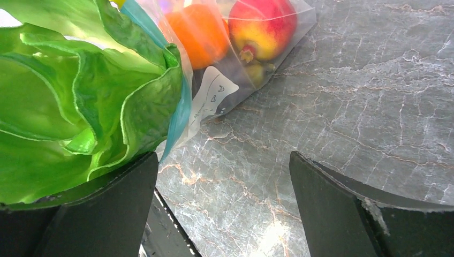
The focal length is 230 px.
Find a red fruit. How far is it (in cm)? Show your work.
Position in the image: (262, 19)
Opposite edges: (229, 31), (294, 31)
Size in the image = 294 - 229 = 65 px
True size ≈ 6.9 cm
Distance = focal length × true size / size in the image = 230 × 6.9 / 65 = 24.4 cm
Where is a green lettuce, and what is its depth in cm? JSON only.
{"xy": [90, 96], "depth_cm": 9.8}
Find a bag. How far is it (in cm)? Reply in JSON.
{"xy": [235, 37], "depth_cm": 23.1}
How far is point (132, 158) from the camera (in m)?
0.12
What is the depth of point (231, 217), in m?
0.25
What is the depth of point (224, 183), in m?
0.27
